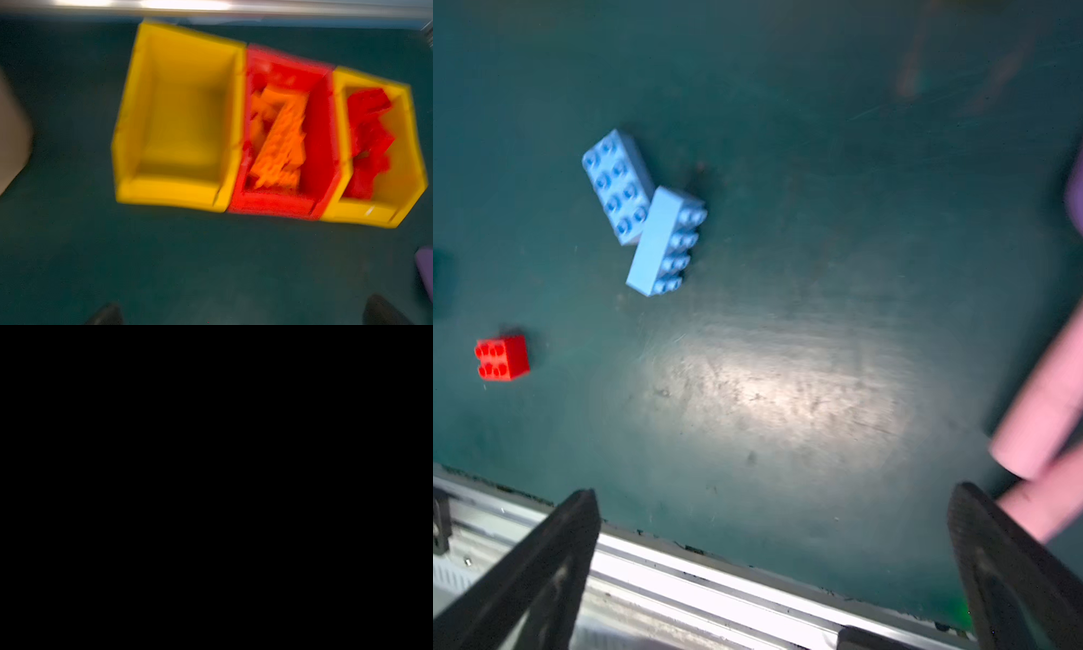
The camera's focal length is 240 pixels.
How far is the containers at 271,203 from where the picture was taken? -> 11.3 inches
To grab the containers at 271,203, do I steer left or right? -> right
